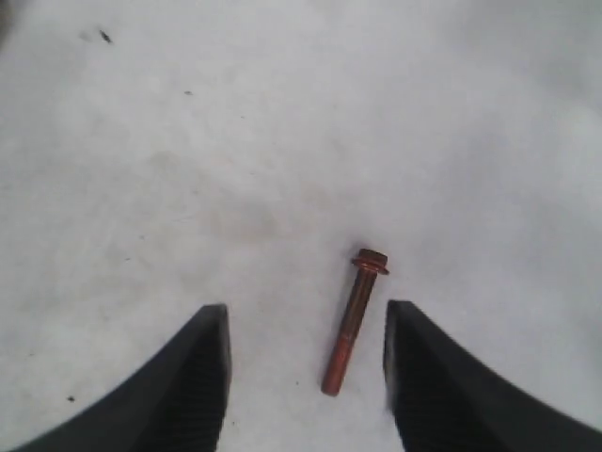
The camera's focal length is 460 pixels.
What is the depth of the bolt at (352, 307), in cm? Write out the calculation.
Actual size ≈ 7.5 cm
Opposite edges: (320, 384), (376, 251)
Size in pixels = √((376 − 320)² + (384 − 251)²) = 144 px
Distance from the camera = focal length × actual size / size in pixels = 460 × 7.5 / 144 = 24.0 cm
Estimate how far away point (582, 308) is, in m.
0.29
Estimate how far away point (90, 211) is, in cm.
22.6
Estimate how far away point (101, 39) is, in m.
0.25
